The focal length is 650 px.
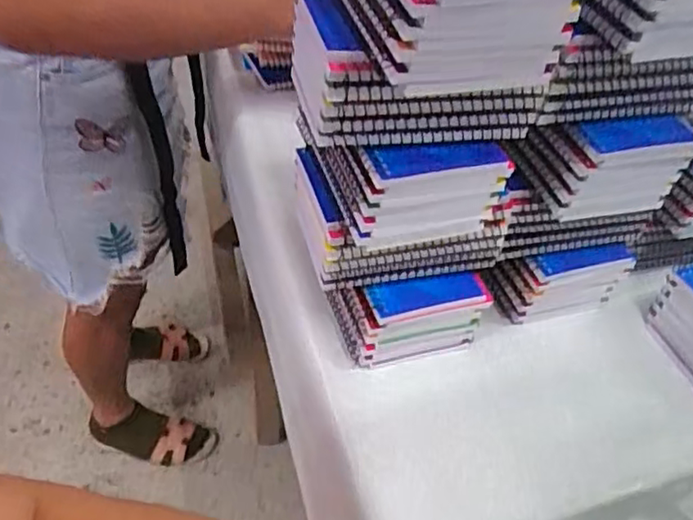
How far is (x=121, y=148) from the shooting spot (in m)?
0.719

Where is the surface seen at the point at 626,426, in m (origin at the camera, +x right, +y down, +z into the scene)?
(0.195, 0.116, 0.453)

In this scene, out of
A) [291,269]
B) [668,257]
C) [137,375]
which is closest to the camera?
[668,257]

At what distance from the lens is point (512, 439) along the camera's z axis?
17.40 inches

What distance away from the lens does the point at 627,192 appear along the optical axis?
0.424 m

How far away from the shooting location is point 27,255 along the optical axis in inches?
31.03

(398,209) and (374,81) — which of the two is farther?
(398,209)

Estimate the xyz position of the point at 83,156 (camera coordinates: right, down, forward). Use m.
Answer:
(-0.279, -0.111, 0.693)

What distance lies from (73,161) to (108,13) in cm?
26.3

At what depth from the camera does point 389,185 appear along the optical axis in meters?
0.359

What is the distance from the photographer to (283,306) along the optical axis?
0.692m

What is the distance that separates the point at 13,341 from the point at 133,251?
0.665 meters

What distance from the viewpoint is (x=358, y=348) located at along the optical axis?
0.458m

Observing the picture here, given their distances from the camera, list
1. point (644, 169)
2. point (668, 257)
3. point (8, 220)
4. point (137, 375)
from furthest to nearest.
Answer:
point (137, 375)
point (8, 220)
point (668, 257)
point (644, 169)

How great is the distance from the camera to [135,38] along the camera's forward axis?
50.4 cm

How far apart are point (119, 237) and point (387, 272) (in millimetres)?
444

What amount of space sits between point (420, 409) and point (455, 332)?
0.061 metres

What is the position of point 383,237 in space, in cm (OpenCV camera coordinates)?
(2.3, -1.3, 39.2)

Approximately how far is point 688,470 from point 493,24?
328 millimetres

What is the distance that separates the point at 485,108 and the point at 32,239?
1.945 ft

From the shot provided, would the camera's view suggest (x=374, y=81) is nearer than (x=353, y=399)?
Yes

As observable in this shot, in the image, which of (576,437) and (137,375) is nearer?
(576,437)

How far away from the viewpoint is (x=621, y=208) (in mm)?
434
